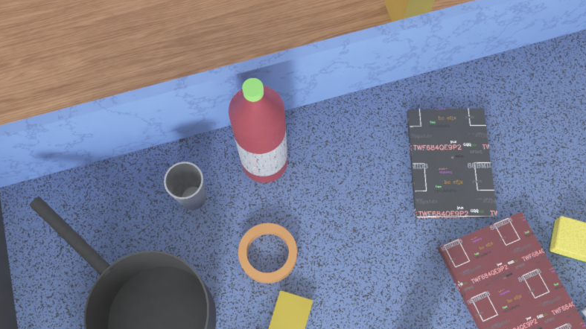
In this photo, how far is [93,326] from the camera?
1004 millimetres

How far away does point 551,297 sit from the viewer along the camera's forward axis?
1.068 m

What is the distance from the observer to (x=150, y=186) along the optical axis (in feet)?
3.834

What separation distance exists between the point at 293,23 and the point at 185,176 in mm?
1287

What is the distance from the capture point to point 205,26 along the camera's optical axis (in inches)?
89.44

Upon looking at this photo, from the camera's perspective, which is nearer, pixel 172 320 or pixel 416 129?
pixel 172 320

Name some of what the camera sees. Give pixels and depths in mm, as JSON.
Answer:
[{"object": "sponge", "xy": [581, 241], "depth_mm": 1088}, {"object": "book", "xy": [450, 164], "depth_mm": 1160}, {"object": "cup", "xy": [186, 184], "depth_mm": 1148}, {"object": "box", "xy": [288, 323], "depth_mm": 1057}]

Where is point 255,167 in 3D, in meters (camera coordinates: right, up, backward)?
(-0.066, -0.005, -1.087)

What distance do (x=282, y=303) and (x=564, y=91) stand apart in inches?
27.13

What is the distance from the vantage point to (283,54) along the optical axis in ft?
3.413

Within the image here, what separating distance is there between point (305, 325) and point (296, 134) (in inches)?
14.36

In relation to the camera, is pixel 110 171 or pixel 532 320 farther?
pixel 110 171

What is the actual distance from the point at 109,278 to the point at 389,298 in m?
0.483

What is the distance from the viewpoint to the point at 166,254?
1012mm

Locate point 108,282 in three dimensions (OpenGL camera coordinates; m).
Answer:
(-0.311, -0.199, -1.036)

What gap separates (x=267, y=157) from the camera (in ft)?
3.422

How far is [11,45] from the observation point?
7.399ft
